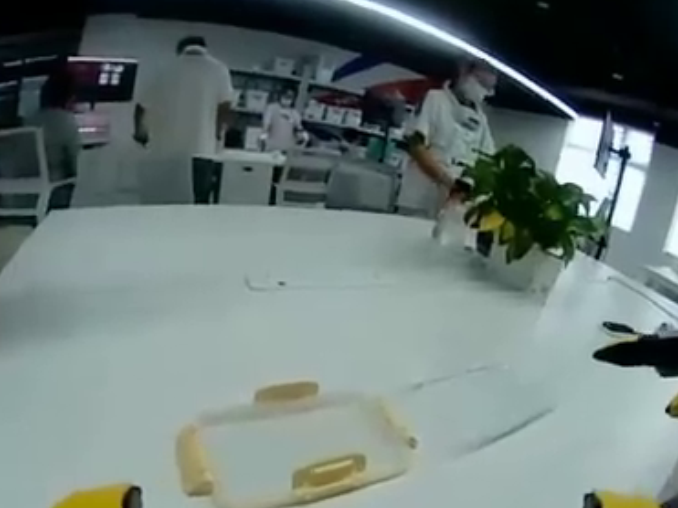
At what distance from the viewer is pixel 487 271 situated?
0.946m

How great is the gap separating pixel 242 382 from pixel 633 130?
21.375ft

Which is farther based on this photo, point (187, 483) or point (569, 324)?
point (569, 324)

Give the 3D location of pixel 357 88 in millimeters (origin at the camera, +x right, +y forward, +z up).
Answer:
(251, 5788, 2659)

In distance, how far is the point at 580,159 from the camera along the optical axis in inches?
207.02

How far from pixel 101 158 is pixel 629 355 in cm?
145.4

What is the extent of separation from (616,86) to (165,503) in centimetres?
614.1

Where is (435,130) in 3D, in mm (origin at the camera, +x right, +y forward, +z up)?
(420, 1639, 564)

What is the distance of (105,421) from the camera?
274 mm

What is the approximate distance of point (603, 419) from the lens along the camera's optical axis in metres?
0.390

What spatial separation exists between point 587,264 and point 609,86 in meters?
4.611

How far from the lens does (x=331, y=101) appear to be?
563.6 centimetres

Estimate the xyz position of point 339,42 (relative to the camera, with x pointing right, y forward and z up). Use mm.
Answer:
(-52, 5403, 3319)

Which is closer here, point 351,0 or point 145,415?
point 145,415

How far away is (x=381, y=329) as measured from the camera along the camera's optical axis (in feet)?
1.760

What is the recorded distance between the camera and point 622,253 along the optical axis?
15.077 ft

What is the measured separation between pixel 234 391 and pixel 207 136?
92.51 inches

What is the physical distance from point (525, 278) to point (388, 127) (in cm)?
394.7

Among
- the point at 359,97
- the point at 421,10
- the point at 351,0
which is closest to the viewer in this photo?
the point at 351,0

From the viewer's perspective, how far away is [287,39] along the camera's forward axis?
5.091 meters

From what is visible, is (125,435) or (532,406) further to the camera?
(532,406)

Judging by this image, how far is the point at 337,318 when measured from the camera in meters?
0.543

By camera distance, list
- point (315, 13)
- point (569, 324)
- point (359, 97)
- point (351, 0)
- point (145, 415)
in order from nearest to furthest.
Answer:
point (145, 415) → point (569, 324) → point (351, 0) → point (315, 13) → point (359, 97)
